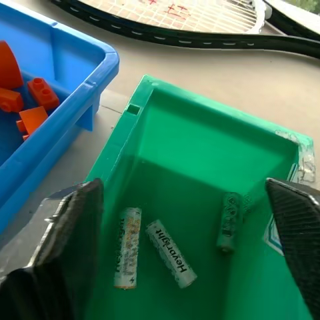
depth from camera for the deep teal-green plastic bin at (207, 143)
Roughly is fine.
0.20 metres.

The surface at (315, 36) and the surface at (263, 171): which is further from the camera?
The surface at (315, 36).

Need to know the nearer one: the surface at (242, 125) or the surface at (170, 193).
The surface at (242, 125).

